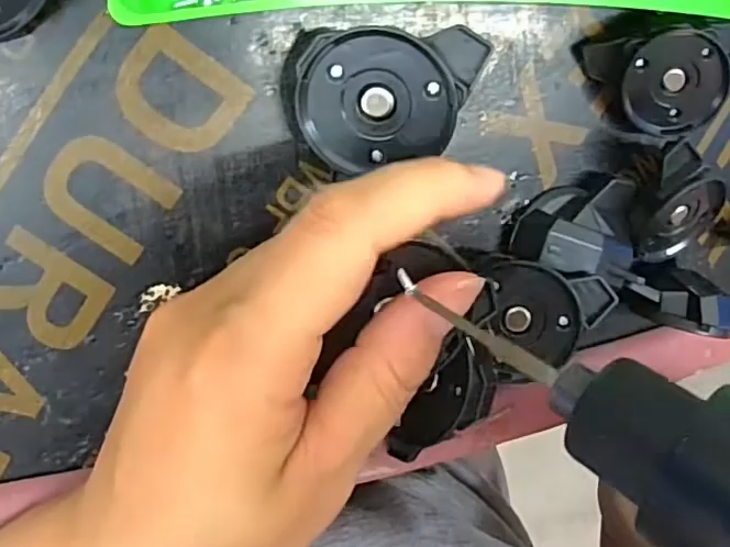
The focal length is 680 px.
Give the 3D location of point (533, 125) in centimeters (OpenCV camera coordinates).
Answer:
(5.7, -5.0, 22.0)

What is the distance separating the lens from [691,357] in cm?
27.5

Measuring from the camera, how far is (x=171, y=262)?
0.195m

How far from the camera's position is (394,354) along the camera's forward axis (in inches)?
6.05

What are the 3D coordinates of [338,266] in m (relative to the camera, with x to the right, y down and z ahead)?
(-0.005, -0.001, 0.137)

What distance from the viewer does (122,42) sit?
0.170m

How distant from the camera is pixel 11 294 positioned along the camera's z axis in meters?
0.179

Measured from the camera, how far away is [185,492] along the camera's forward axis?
5.50 inches

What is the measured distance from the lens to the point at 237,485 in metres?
0.140

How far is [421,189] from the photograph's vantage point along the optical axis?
14.5cm

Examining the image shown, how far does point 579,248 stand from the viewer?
22.0 centimetres
